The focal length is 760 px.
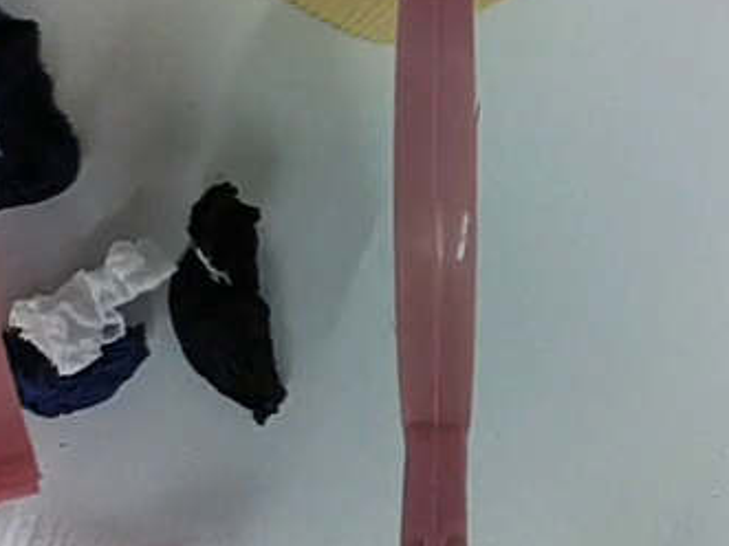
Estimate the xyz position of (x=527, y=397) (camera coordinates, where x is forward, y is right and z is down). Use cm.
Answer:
(33.1, 7.2, 5.6)

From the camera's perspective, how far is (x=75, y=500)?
0.258 m

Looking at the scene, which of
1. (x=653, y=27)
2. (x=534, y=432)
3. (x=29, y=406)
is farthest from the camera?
(x=653, y=27)

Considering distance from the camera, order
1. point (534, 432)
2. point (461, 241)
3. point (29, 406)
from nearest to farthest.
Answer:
point (461, 241) < point (29, 406) < point (534, 432)

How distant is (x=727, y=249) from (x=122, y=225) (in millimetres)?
315

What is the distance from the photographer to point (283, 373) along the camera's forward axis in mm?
292

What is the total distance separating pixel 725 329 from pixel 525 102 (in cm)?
17.0

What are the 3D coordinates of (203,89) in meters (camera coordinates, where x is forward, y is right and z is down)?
(0.292, -0.065, -0.072)

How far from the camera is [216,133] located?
0.958 ft

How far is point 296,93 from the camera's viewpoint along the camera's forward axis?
306 millimetres

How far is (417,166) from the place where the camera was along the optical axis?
0.088 meters

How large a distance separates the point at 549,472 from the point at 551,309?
0.075 meters

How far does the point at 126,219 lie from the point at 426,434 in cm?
21.1

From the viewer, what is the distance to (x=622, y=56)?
0.376 metres

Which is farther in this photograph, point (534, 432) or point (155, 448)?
point (534, 432)

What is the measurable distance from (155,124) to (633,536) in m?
0.291

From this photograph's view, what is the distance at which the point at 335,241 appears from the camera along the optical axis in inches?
12.05

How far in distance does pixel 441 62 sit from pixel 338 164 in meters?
0.223

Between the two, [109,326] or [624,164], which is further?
[624,164]

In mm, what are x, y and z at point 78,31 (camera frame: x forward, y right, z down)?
(274, -114, -93)

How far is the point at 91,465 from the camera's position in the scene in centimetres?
26.1

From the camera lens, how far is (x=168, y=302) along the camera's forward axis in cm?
27.9

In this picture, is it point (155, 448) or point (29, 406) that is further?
point (155, 448)
